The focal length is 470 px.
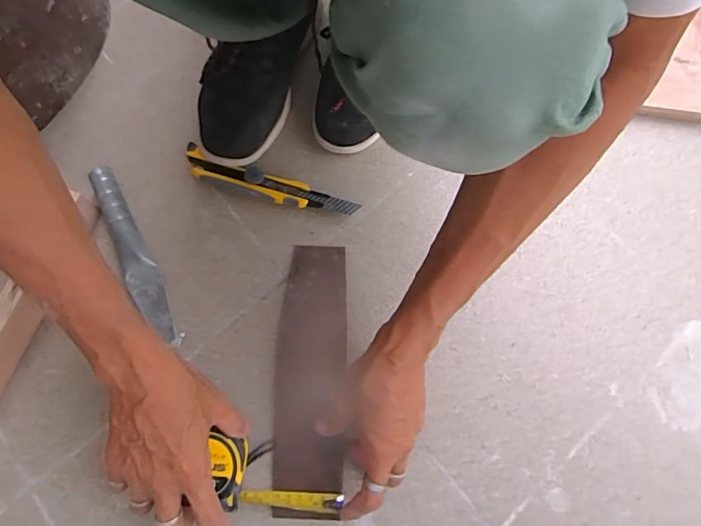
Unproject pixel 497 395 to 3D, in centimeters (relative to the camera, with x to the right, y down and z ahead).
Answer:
(14.2, 12.6, 48.7)

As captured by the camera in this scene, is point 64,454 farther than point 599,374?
No

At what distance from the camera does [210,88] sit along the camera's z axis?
1.630 ft

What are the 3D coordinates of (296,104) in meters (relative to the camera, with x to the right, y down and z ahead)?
(-0.064, -0.187, 0.527)

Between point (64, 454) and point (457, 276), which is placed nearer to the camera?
point (457, 276)

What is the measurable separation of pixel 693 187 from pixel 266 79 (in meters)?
0.485

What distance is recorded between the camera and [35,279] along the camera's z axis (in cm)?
29.0

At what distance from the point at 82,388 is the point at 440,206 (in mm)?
414

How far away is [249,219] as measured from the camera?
0.506 meters

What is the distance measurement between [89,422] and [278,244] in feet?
0.819

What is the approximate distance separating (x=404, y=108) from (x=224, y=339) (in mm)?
365

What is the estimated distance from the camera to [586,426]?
48.6 cm

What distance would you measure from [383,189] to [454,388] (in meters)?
0.217

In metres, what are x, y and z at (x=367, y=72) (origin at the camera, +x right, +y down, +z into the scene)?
(0.006, -0.075, 0.176)

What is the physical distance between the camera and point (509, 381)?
0.490m

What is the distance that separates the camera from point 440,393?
1.592ft

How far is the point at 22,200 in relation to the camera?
10.59 inches

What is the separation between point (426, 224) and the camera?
1.699 ft

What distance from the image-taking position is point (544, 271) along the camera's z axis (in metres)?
0.507

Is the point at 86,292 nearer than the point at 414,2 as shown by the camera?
No

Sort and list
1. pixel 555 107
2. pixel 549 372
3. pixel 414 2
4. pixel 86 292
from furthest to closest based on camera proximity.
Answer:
pixel 549 372
pixel 86 292
pixel 555 107
pixel 414 2

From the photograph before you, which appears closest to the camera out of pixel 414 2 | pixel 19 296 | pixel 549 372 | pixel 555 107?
pixel 414 2

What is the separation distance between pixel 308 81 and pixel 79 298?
348 millimetres
